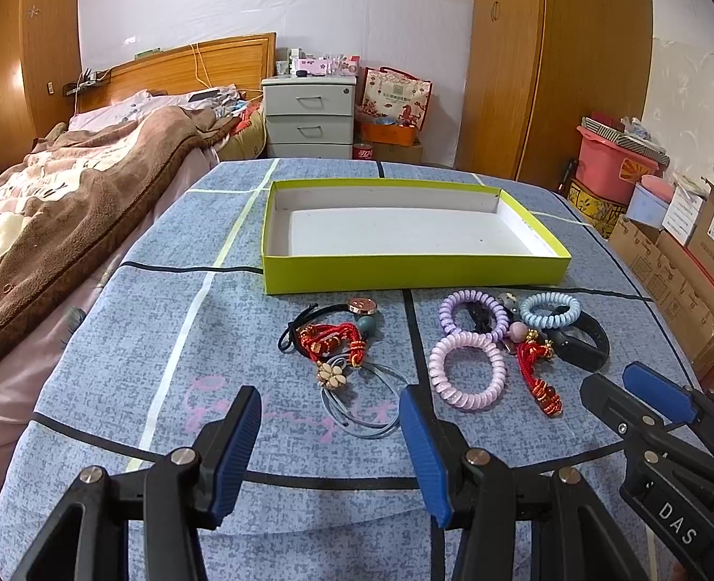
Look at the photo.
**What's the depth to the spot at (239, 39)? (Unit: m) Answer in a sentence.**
It's about 1.287 m away.

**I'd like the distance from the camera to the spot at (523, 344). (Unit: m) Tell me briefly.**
Around 0.208 m.

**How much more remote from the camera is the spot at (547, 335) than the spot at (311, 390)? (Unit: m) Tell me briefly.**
by 0.034 m

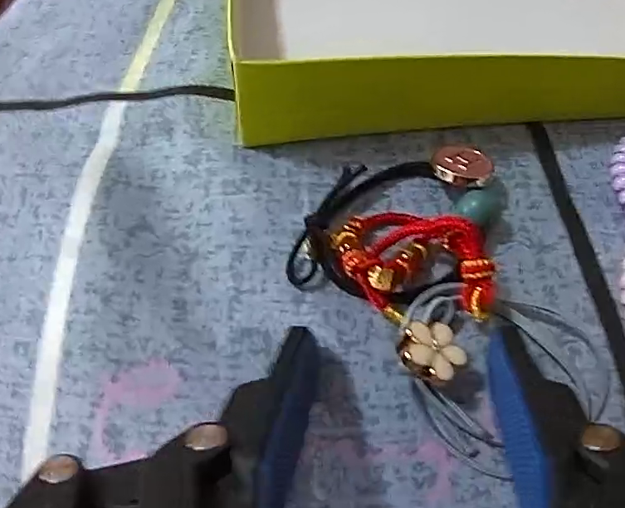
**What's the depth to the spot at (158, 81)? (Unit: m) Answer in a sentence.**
It's about 0.187 m away.

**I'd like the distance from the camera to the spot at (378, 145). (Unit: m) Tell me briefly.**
Around 0.167 m.

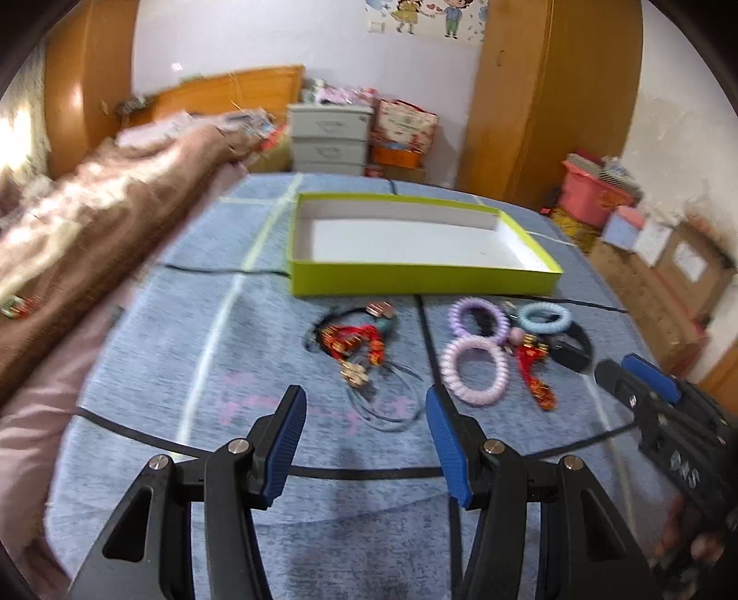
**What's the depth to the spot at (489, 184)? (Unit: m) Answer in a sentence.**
It's about 1.177 m away.

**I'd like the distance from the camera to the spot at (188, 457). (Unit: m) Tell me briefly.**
Around 0.124 m.

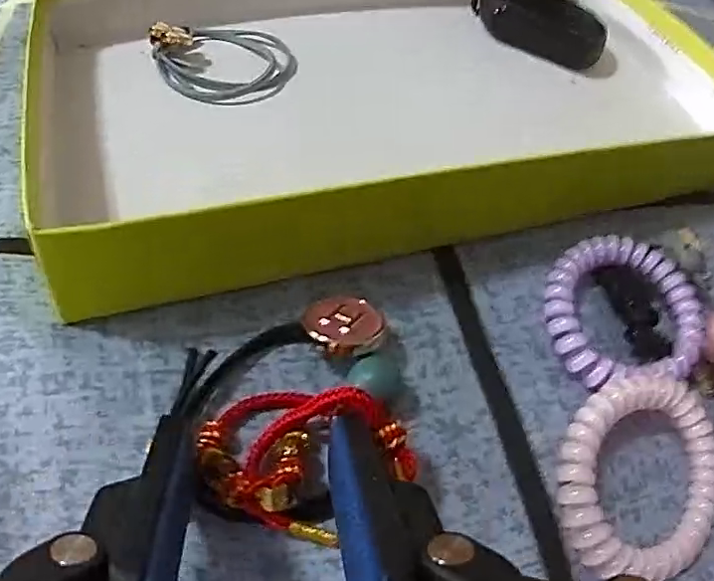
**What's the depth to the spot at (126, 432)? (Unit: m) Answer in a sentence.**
It's about 0.131 m away.

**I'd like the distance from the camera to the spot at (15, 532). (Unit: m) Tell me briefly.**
Around 0.111 m.

